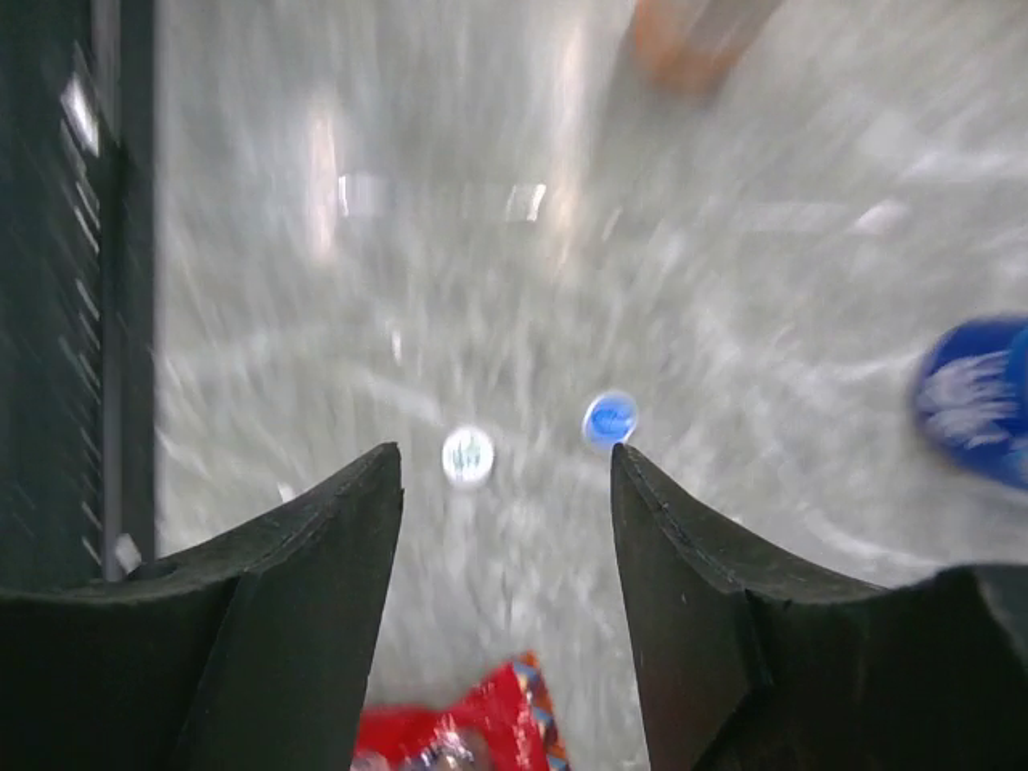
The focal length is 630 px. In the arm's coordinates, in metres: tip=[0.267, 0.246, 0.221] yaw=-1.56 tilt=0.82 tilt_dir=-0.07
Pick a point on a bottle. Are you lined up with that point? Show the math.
Bottle: pixel (969, 397)
Where the gripper would land if lowered straight down: (490, 390)
Offset right in the picture ≈ 0.255 m
Offset up in the picture ≈ -0.002 m
Picture right, in the arm's axes = (cos(yaw), sin(yaw)) = (cos(-1.56), sin(-1.56)) = (0.011, -1.000)
Picture up, in the arm's axes = (-sin(yaw), cos(yaw)) = (1.000, 0.011)
Move = offset right × picture right + offset up × picture up = 0.255 × (0.011, -1.000) + (-0.002) × (1.000, 0.011) = (0.001, -0.255) m
New position = tip + move = (0.267, 0.246) + (0.001, -0.255) = (0.268, -0.009) m
Distance to move = √(0.001² + (-0.255)²) = 0.255 m
Lined up (within 0.02 m)? 0.255 ≥ 0.02, so no
